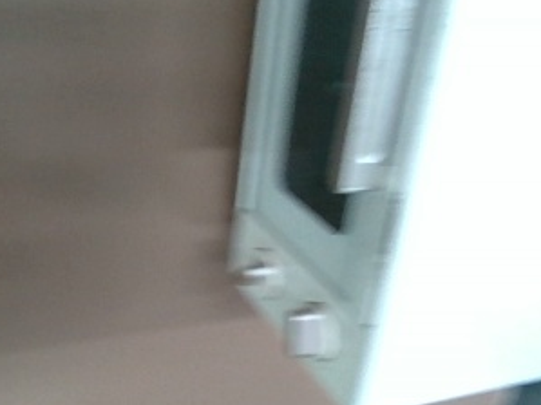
The silver handle — depth in centimeters? Use a full sentence.
Along the camera's viewing axis, the silver handle is 34 centimetres out.

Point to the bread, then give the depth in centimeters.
I don't see any bread in this image.

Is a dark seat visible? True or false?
False.

distance camera point 4,84
Report lengths in centimeters. Use a full sentence.
The z-distance from the camera to point 4,84 is 44 centimetres.

quick q: the small boxy white toaster oven seen at 478,111 farther from cam than point 178,8? True or false?
False.

